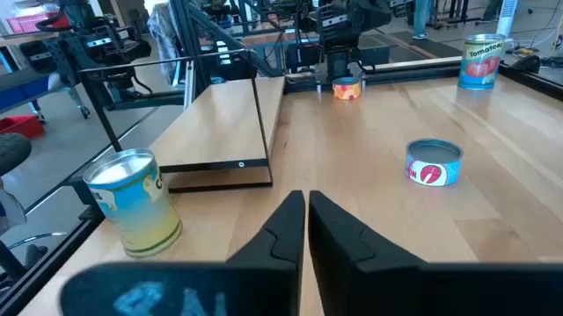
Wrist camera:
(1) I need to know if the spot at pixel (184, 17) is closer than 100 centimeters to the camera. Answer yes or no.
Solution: yes
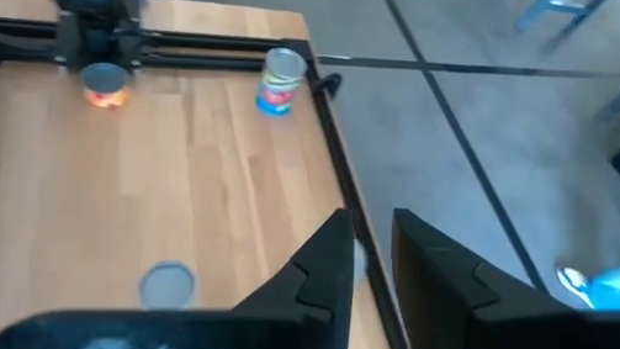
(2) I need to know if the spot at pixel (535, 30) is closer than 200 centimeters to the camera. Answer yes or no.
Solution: no
